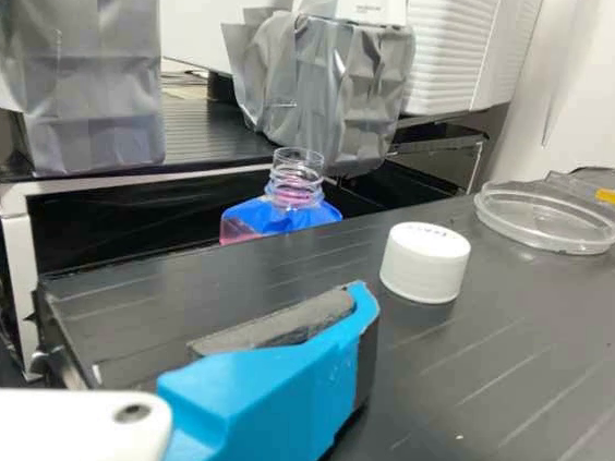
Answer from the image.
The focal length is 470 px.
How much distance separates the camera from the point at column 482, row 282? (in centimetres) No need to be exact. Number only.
25
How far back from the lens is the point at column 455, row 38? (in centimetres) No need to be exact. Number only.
46
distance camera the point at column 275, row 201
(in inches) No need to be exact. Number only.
12
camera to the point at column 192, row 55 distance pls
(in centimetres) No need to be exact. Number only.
64
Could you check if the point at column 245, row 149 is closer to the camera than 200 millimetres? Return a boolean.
false
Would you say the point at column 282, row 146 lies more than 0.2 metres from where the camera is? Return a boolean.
true
